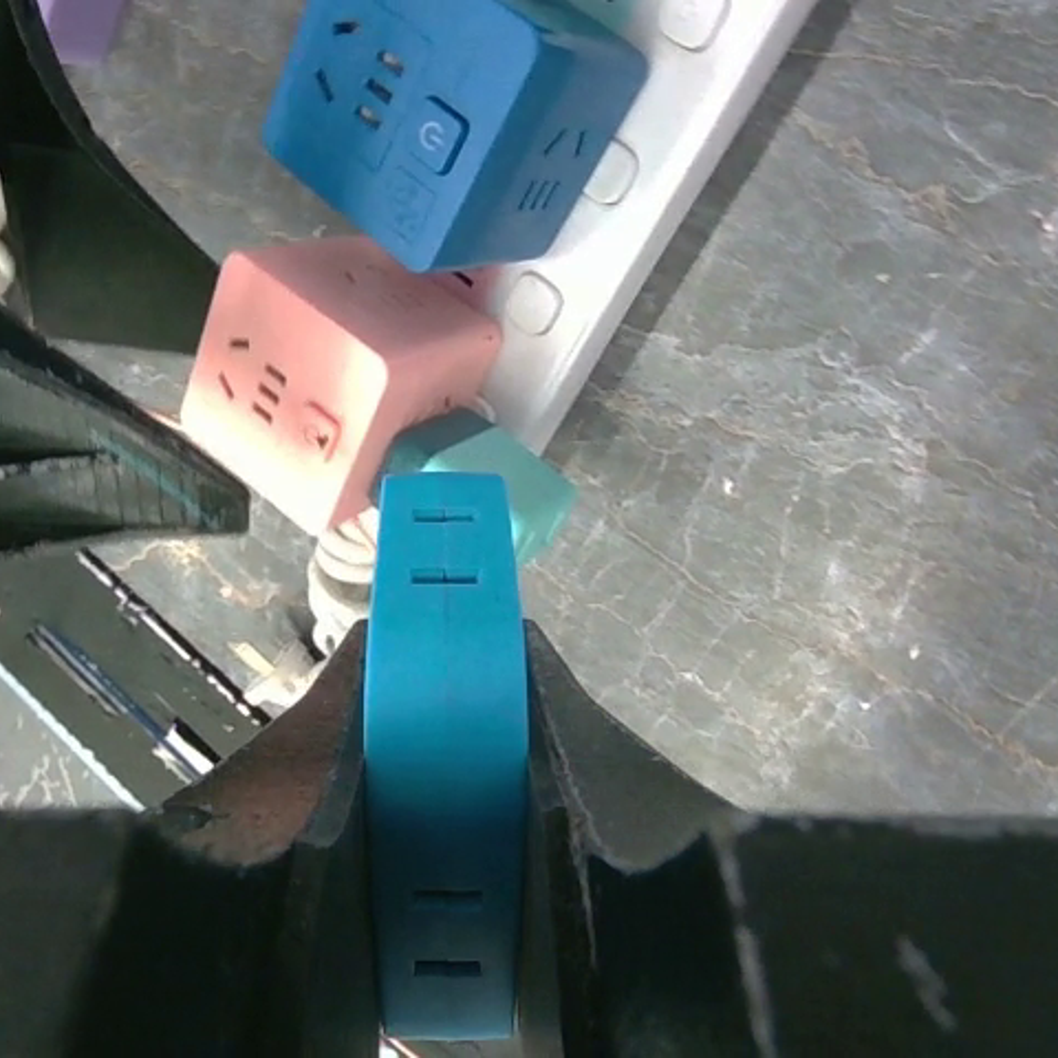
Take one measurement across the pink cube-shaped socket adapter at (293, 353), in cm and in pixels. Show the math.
Actual span ≈ 6.1 cm
Opposite edges: (215, 301), (404, 427)
Span in pixels = sqrt((404 - 215)^2 + (427 - 301)^2) = 227 px
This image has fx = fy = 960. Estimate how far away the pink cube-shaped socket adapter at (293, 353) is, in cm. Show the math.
Depth = focal length * actual span / span in pixels = 960 * 6.1 / 227 = 25.8 cm
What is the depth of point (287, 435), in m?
0.26
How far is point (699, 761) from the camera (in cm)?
33.2
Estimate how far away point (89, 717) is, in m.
0.52
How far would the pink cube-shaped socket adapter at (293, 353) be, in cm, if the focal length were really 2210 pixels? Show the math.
Depth = focal length * actual span / span in pixels = 2210 * 6.1 / 227 = 59.4 cm
